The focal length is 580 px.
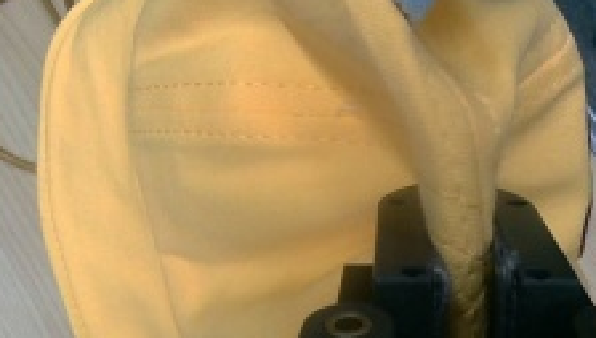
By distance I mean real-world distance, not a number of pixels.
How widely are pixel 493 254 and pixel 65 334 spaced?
0.325 metres

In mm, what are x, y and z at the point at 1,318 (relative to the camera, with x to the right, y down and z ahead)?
(-166, 86, 354)

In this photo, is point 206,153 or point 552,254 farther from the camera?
point 206,153

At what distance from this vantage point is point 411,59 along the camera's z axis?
8.9 centimetres

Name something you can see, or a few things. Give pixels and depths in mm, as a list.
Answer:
- yellow hat [270,131]: 147 mm

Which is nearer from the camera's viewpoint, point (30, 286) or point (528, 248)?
point (528, 248)

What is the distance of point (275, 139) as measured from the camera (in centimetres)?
14.7

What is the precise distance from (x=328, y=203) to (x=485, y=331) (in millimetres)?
64

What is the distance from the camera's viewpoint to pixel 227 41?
0.154 metres

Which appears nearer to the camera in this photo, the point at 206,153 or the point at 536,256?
the point at 536,256

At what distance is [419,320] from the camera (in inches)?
2.99

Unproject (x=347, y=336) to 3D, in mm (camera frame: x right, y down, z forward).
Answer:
(6, 20, 68)

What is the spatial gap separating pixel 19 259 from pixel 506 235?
1.136ft

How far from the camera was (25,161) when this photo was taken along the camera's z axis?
1.290 ft

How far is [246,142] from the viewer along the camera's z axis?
0.150 metres

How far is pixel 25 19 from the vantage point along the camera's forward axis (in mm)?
437

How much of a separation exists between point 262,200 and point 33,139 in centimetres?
29.7

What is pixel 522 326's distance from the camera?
7.3 cm
